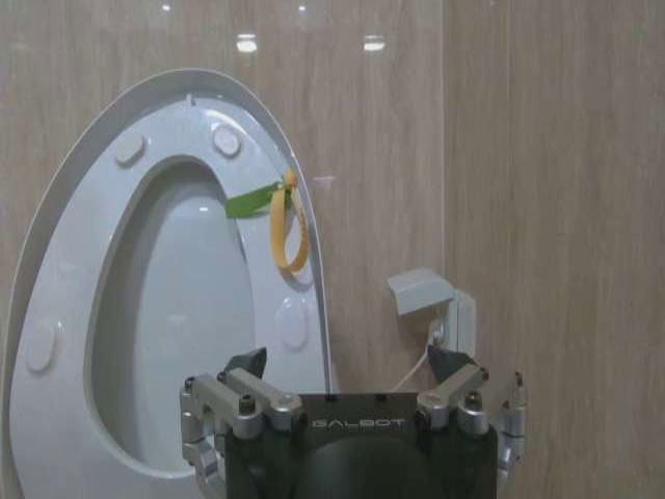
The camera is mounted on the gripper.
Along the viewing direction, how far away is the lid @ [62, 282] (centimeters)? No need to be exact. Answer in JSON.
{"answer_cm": 40}
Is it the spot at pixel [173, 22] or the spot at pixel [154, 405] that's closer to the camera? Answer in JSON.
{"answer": "spot at pixel [154, 405]"}
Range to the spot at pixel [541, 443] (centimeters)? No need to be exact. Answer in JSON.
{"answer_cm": 45}
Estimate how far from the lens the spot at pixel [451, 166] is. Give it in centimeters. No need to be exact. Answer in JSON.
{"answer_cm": 69}
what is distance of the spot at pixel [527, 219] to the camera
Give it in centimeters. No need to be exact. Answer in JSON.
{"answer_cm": 47}
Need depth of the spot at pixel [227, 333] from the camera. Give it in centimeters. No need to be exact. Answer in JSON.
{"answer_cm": 46}
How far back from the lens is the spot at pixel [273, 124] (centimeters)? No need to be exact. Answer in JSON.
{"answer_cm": 46}
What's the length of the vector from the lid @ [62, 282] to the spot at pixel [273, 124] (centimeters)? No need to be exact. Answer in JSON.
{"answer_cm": 30}
